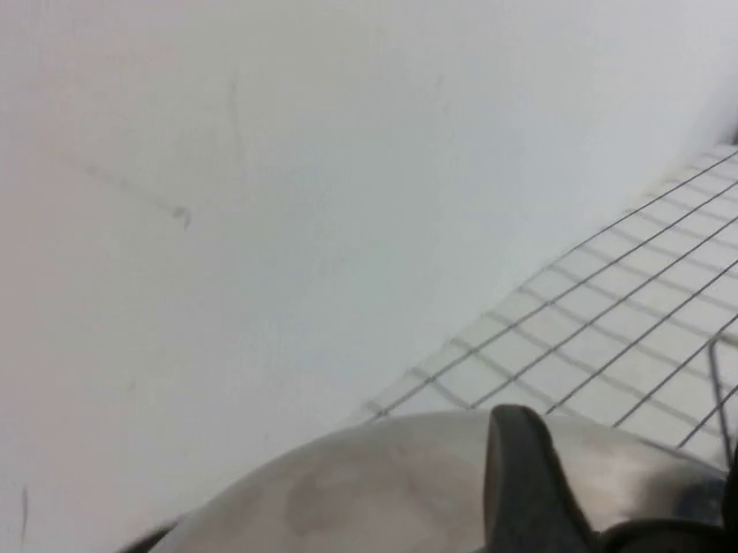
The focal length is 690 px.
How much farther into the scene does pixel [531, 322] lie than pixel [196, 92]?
About 24.9 centimeters.
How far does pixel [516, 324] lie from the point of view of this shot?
About 57.3 centimeters.
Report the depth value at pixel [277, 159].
About 37.7 centimeters.
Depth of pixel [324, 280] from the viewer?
About 43.7 centimeters.
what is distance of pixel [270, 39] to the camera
About 34.4 centimeters.
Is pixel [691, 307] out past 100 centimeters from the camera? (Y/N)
N.
